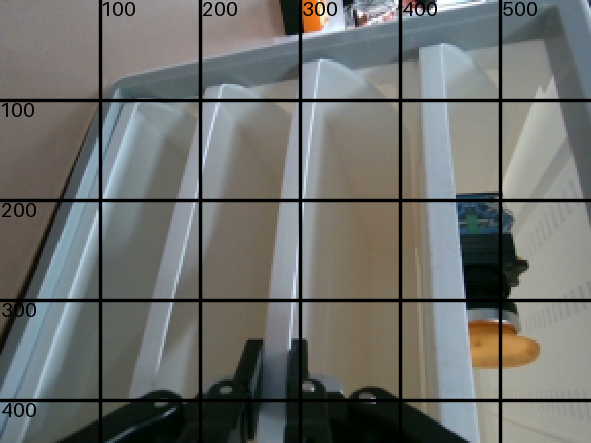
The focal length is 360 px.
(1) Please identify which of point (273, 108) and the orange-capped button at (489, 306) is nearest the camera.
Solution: the orange-capped button at (489, 306)
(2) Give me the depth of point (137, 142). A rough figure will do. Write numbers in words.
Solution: twenty-four centimetres
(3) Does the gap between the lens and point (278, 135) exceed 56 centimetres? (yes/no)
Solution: no
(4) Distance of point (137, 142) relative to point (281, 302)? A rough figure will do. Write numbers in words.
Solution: sixteen centimetres
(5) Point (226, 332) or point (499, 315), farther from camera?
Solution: point (226, 332)
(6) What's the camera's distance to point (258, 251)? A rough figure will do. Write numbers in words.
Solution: twenty-six centimetres
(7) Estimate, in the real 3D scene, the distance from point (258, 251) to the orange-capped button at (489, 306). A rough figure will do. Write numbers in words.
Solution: fifteen centimetres
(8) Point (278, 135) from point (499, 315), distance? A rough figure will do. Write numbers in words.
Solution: eighteen centimetres
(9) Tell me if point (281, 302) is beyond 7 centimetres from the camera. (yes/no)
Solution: yes
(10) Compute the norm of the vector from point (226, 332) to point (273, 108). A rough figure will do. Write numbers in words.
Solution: fifteen centimetres
